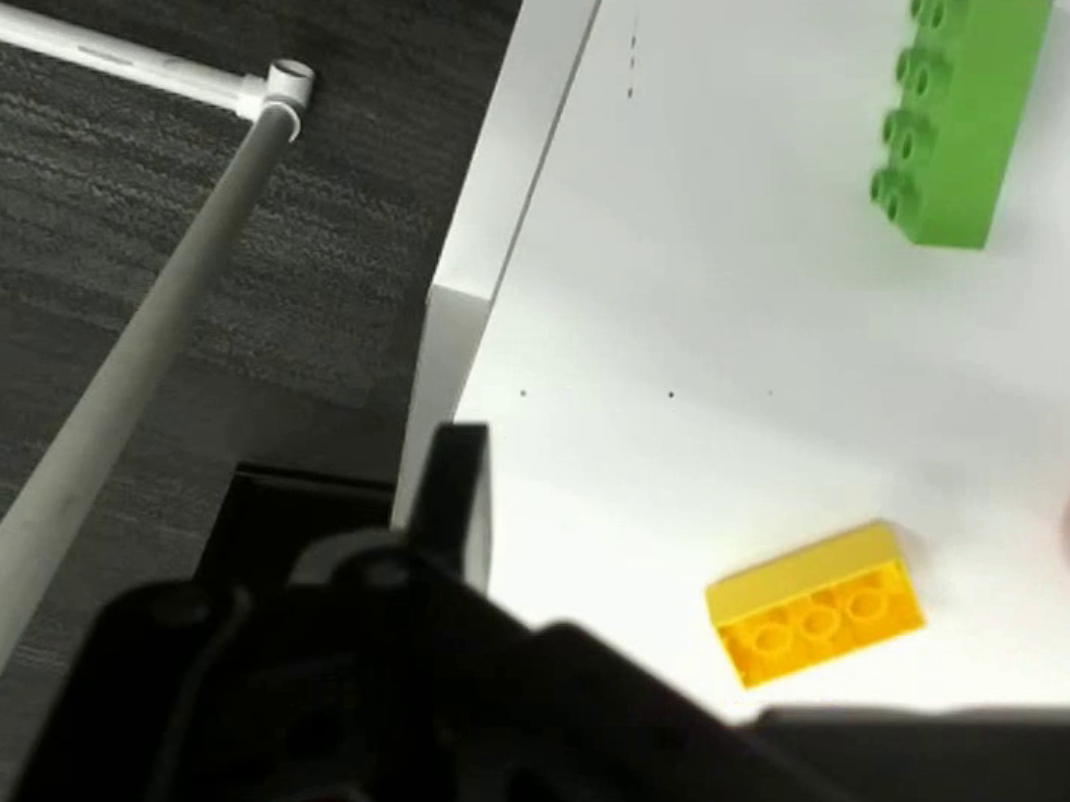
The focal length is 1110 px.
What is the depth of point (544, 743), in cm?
8.5
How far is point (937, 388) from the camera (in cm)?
34.4
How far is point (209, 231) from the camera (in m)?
0.801
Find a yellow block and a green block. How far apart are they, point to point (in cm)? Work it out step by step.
Yellow block: pixel (816, 603), depth ≈ 35.7 cm
Green block: pixel (974, 111), depth ≈ 26.6 cm
Gap across the image ≈ 13.6 cm
Depth gap = 35.7 − 26.6 = 9.1 cm
Straight-line distance = √(gap across the image² + depth gap²) = √(13.6² + 9.1²) = 16.4 cm
